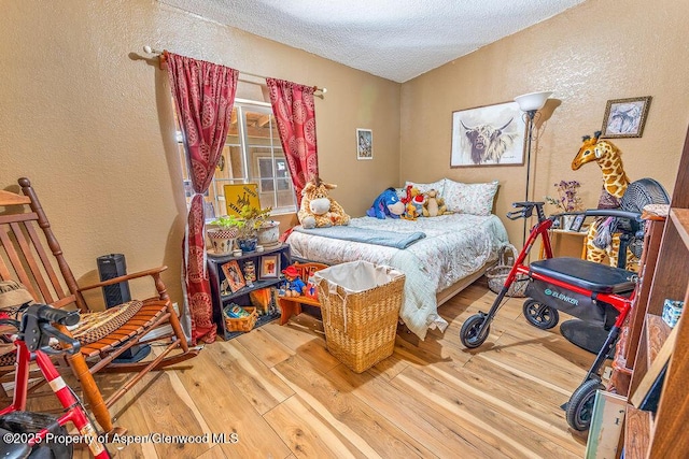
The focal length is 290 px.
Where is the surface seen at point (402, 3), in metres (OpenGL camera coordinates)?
(0.43, 1.67, -2.15)

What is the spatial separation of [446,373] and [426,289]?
48 centimetres

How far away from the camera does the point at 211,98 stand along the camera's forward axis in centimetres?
207

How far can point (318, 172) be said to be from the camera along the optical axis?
291cm

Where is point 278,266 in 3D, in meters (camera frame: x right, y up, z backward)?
(-0.52, -0.29, -2.29)

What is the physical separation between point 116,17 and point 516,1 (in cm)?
279

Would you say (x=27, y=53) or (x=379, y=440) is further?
(x=27, y=53)

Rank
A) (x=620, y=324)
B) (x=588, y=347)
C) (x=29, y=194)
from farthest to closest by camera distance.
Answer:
(x=588, y=347)
(x=29, y=194)
(x=620, y=324)

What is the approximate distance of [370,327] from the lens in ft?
5.31

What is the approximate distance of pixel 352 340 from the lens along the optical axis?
160 cm

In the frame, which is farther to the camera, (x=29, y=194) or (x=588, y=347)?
(x=588, y=347)

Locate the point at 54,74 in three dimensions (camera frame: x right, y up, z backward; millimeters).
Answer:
(-1611, 861, -1614)

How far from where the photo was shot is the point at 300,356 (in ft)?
5.98

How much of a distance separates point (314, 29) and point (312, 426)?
278 centimetres

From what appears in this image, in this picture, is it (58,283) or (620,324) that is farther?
(58,283)

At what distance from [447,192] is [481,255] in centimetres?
99

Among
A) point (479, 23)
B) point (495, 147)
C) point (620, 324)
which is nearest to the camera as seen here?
point (620, 324)

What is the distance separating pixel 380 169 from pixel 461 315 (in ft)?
6.73

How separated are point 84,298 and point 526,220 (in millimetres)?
3669

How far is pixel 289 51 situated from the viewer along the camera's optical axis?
2.64m

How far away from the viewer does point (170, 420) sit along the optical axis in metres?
1.37

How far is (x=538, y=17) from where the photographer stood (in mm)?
2555

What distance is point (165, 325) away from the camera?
2086 millimetres
